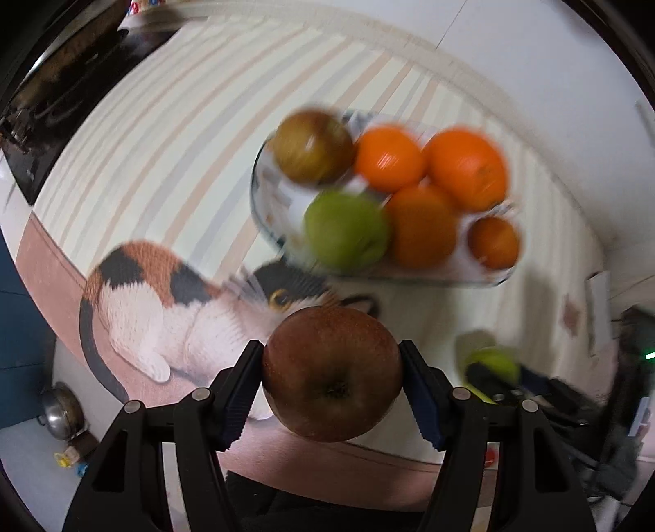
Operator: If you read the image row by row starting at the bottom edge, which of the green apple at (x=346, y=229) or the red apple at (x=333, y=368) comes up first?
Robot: the red apple
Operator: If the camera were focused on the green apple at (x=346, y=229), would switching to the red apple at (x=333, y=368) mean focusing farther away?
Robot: no
